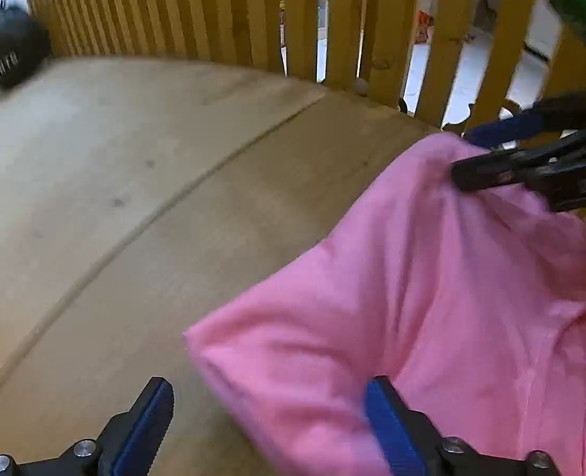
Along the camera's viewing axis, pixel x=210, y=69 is 371 mm out.
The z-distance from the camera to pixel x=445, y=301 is 144 mm.
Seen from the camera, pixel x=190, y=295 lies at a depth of 168 mm.
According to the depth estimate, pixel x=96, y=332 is 149 mm from the camera.
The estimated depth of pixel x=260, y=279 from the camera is 176 mm.
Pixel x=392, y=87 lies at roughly 309 mm from the camera.
